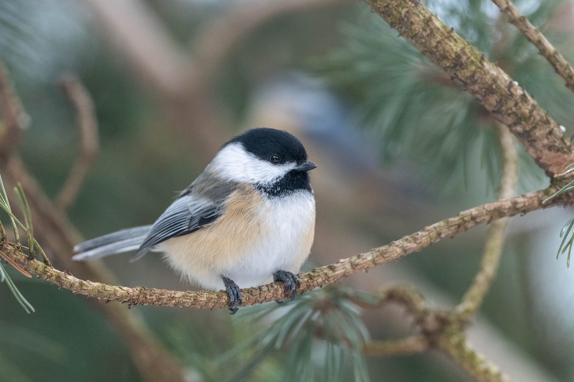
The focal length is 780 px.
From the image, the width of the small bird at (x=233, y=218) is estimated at 70mm.
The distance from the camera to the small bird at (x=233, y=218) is 336mm.
